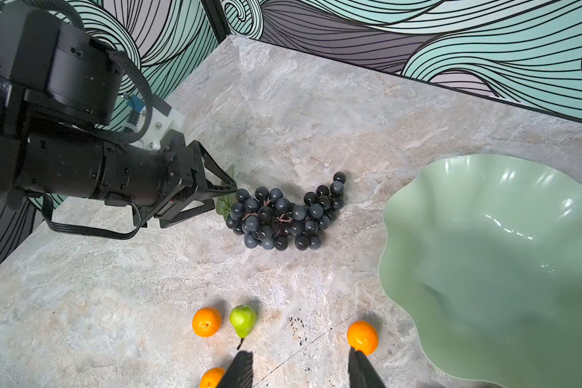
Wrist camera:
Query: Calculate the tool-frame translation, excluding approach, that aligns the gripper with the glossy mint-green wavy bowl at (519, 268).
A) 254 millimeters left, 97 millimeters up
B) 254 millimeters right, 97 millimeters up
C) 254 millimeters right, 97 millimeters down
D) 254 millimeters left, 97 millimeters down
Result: C)
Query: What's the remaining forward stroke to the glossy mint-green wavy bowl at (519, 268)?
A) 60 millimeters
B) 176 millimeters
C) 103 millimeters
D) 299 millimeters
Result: B)
